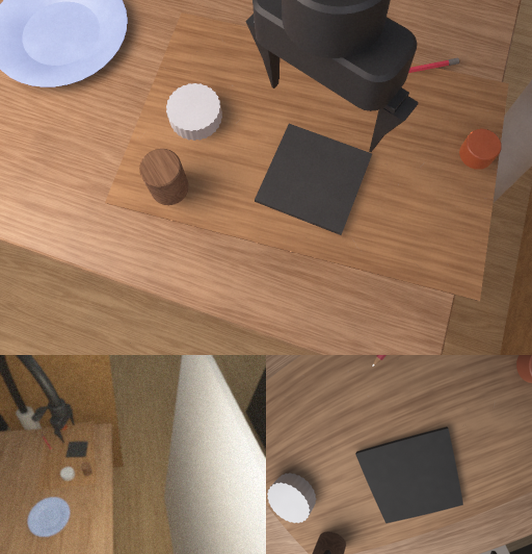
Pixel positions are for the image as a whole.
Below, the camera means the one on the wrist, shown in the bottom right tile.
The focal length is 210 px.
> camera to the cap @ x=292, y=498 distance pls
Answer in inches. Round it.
Approximately 9 inches.
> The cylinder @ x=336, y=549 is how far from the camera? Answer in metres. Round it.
0.24 metres, roughly.
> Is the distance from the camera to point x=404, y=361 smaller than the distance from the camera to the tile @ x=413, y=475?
yes
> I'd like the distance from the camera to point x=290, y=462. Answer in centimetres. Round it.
Depth: 23 centimetres.
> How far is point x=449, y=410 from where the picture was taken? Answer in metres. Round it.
I'd say 0.20 metres.
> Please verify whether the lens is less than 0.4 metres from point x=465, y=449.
yes
